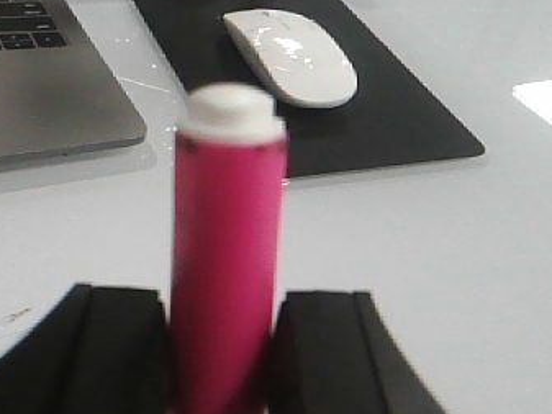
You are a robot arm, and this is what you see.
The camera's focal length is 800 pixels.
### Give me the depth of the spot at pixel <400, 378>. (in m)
around 0.095 meters

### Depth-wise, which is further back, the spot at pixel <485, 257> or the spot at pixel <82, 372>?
the spot at pixel <485, 257>

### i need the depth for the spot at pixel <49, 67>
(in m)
around 0.436 meters

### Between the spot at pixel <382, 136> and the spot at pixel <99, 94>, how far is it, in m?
around 0.165 meters

